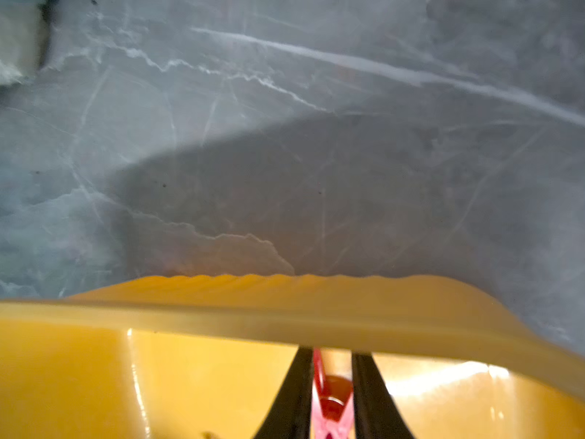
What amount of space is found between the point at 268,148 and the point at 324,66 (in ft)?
0.145

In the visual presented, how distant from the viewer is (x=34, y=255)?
218 mm

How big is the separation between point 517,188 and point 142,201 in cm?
19.7

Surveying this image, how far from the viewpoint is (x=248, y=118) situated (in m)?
0.130

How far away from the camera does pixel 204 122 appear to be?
141mm

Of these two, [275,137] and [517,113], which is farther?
[275,137]

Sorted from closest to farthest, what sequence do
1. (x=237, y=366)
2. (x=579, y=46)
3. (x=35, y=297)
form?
1. (x=579, y=46)
2. (x=237, y=366)
3. (x=35, y=297)

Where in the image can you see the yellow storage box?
(304, 318)

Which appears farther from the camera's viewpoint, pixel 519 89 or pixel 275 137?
pixel 275 137

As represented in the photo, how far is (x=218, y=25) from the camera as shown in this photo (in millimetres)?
130

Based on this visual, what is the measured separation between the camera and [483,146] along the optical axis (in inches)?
3.48

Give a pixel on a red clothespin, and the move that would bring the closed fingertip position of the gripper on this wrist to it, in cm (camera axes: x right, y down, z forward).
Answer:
[329, 402], offset (0.5, 3.7, 2.8)

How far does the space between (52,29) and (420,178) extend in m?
0.244

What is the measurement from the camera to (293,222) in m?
0.126

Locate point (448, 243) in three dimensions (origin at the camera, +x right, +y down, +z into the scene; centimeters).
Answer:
(6.7, 1.0, 9.8)

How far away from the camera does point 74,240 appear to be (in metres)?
0.197

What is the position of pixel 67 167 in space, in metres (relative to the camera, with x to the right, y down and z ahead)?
(-0.152, -0.033, 0.190)

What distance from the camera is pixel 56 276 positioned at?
0.690 ft

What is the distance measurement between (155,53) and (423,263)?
178 mm
